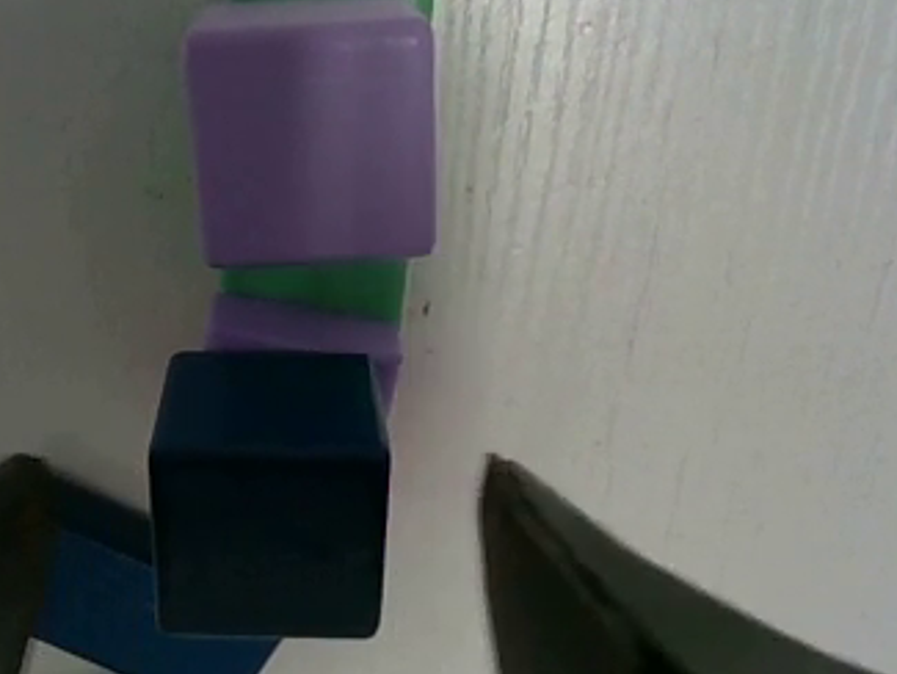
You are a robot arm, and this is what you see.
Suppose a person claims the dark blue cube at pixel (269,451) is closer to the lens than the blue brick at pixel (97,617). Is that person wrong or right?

right

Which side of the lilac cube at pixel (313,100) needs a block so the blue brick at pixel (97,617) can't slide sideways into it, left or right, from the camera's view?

left

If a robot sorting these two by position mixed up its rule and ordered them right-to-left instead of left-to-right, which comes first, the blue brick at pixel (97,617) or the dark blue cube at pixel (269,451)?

the dark blue cube

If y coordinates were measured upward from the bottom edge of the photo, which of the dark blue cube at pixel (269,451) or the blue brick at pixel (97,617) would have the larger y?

the dark blue cube

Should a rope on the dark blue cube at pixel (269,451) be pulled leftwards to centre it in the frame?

no

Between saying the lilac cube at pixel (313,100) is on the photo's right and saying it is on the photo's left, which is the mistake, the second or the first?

the first

